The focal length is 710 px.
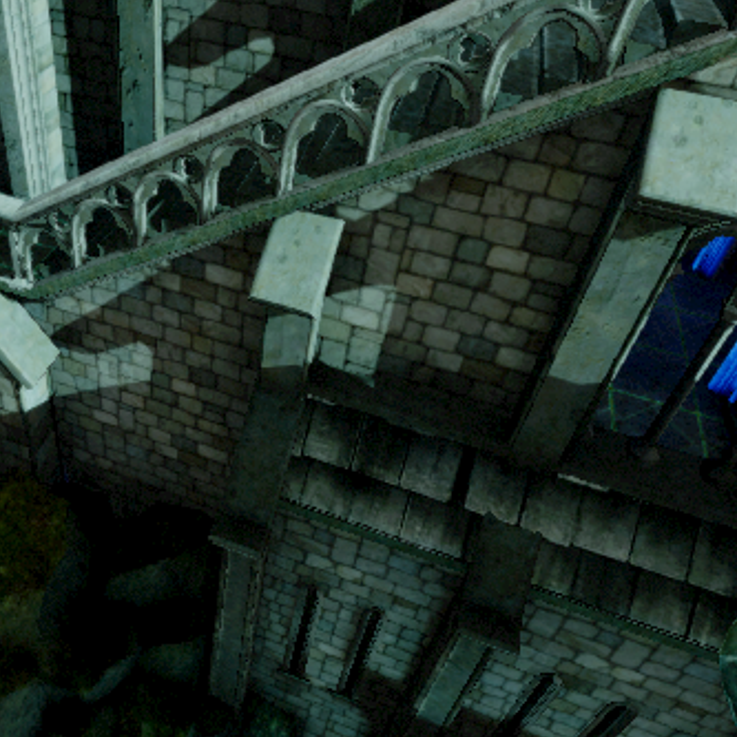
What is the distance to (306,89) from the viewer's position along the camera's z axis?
255 inches

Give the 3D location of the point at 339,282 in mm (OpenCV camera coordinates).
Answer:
(-377, -1057, 8376)

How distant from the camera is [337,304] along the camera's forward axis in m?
8.62

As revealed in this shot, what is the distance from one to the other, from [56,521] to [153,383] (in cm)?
251

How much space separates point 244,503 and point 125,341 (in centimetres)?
285

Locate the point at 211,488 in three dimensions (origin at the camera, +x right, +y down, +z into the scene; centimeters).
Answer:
(-267, 190, 1197)

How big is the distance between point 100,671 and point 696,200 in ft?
34.0

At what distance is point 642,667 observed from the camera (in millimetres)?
10429

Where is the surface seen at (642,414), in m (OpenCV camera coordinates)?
(3.82, 0.53, 11.28)

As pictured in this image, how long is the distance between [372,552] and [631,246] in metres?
5.40

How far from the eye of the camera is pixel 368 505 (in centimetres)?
938

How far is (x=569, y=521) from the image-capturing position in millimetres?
9288

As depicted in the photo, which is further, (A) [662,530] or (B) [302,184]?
(A) [662,530]

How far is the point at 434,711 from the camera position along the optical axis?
11.5 meters

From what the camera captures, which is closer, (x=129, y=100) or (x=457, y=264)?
(x=457, y=264)

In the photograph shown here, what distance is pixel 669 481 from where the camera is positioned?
9.17 m

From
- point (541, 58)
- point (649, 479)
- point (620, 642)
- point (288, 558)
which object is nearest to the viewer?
point (541, 58)

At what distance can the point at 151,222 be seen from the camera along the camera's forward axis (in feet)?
28.0

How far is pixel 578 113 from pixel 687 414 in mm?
6414

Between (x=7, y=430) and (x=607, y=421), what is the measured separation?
9111 millimetres

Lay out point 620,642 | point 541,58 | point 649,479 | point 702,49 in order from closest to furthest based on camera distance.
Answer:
point 702,49 → point 541,58 → point 649,479 → point 620,642

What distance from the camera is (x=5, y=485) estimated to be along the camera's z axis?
10.4m

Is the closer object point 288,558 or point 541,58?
point 541,58
